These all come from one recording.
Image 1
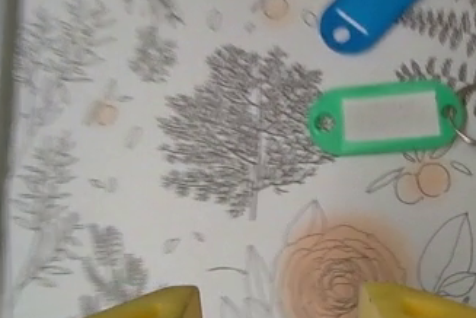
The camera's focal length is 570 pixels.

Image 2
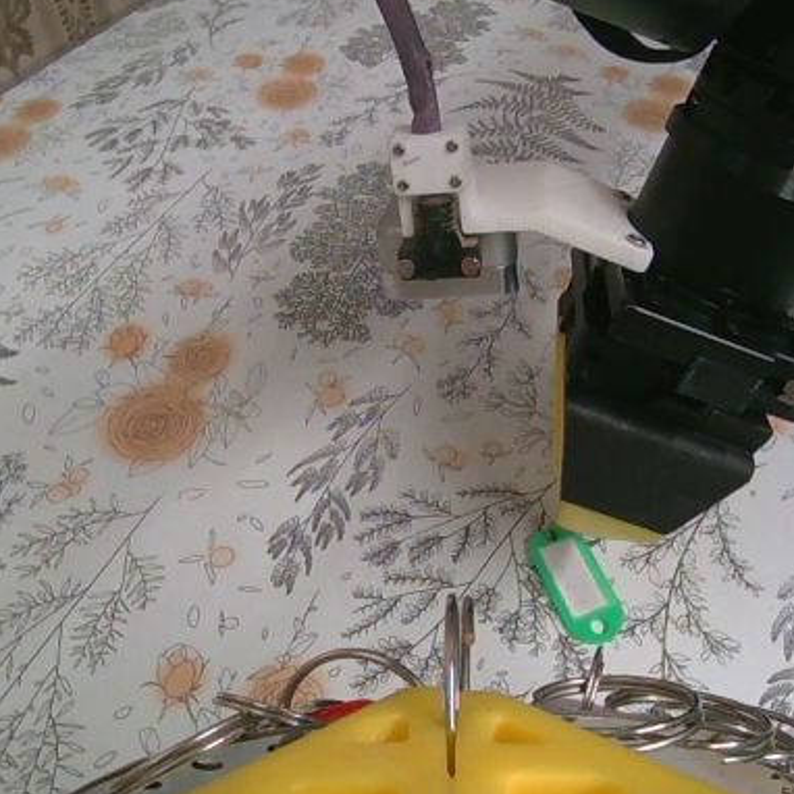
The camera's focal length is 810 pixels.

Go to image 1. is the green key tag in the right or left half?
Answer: right
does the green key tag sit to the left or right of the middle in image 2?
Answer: right
